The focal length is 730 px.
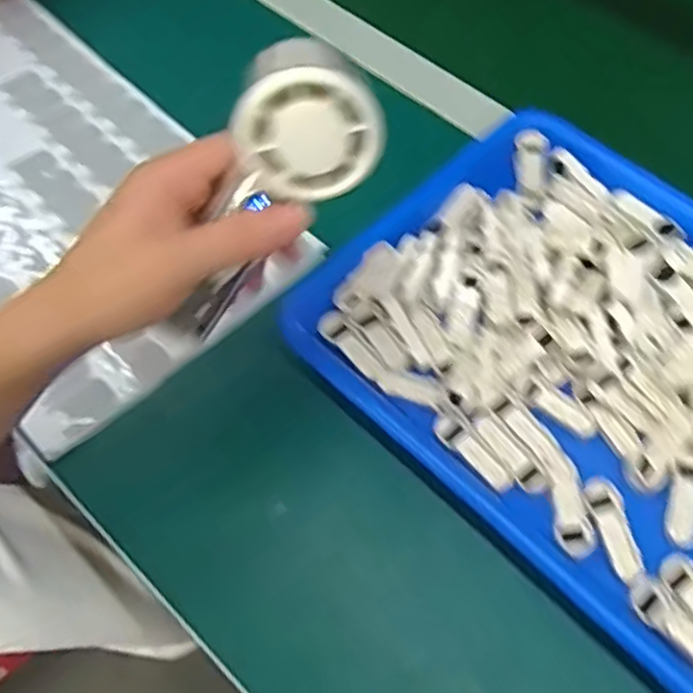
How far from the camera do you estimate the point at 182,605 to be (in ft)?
1.316

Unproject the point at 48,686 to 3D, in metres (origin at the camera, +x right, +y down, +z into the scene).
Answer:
(-0.398, 0.460, 1.135)

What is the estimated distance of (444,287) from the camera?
0.452 meters

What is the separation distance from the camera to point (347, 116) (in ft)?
0.993

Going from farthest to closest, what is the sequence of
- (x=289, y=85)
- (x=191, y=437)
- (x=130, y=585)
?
(x=130, y=585) → (x=191, y=437) → (x=289, y=85)

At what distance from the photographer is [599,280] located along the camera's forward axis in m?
0.442

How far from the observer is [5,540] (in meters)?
0.688

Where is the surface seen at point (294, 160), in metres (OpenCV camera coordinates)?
(-0.021, -0.079, 0.309)

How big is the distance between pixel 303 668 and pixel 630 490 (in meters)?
0.188

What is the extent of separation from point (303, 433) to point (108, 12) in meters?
0.499

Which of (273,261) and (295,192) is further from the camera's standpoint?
(273,261)

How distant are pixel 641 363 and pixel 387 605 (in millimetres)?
193

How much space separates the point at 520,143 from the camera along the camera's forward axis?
49.1 centimetres

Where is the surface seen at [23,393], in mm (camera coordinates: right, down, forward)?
(-141, 19, 355)

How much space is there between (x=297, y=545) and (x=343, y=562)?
26 mm

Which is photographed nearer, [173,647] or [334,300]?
[334,300]

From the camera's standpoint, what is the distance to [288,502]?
0.421 m

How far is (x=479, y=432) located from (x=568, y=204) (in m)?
0.169

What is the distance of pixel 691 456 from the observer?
0.387 meters

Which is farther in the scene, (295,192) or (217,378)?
(217,378)

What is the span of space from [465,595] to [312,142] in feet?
0.784

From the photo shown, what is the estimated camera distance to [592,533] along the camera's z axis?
1.252 ft

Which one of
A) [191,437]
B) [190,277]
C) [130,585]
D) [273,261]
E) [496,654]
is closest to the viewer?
[190,277]
